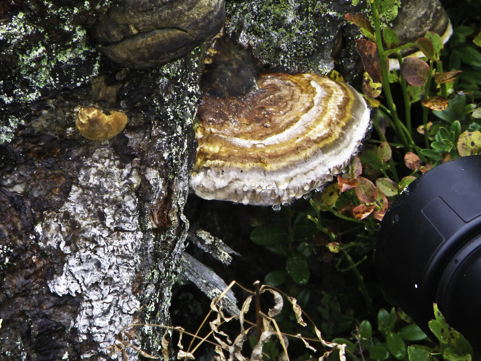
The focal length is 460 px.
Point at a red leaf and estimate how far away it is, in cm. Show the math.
Pixel: (370, 59)
Opposite edges: (361, 39), (379, 82)
Size in the image = sqrt((379 - 361)^2 + (82 - 39)^2) = 47 px
Physical size ≈ 2.3 cm
Depth = focal length * physical size / size in the image = 460 * 2.3 / 47 = 22.5 cm
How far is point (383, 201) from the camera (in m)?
0.227
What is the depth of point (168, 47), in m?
0.164
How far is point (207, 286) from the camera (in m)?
0.248
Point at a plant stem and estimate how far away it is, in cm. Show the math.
Pixel: (426, 108)
Opposite edges: (426, 147), (430, 60)
Size in the image = sqrt((430 - 426)^2 + (147 - 60)^2) = 87 px
Physical size ≈ 4.9 cm
Depth = focal length * physical size / size in the image = 460 * 4.9 / 87 = 25.9 cm
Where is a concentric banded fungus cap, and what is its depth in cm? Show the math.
Pixel: (276, 139)
Opposite edges: (193, 171), (366, 106)
Size in the image = sqrt((366 - 193)^2 + (171 - 106)^2) = 185 px
Physical size ≈ 8.5 cm
Depth = focal length * physical size / size in the image = 460 * 8.5 / 185 = 21.1 cm
